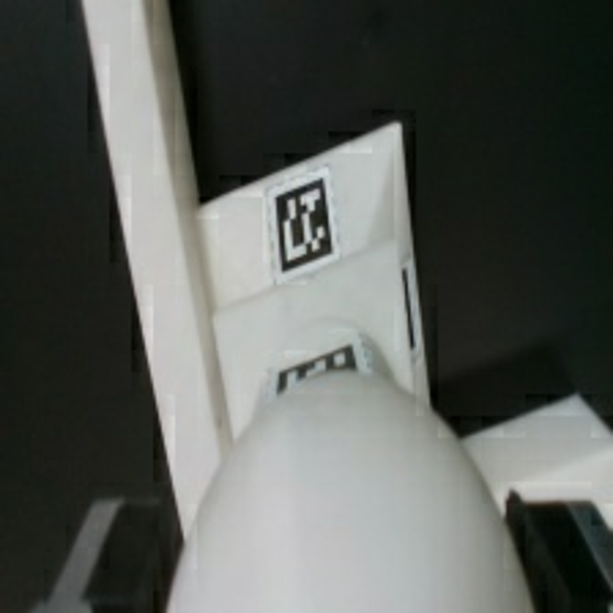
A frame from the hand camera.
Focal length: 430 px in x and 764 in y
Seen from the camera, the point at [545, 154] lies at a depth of 17.9 cm.
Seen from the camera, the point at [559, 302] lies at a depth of 18.8 cm.
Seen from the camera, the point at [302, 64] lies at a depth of 17.7 cm.
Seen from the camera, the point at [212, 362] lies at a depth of 17.0 cm.
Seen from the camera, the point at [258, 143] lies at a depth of 18.1 cm.
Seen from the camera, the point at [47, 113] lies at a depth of 18.3 cm.
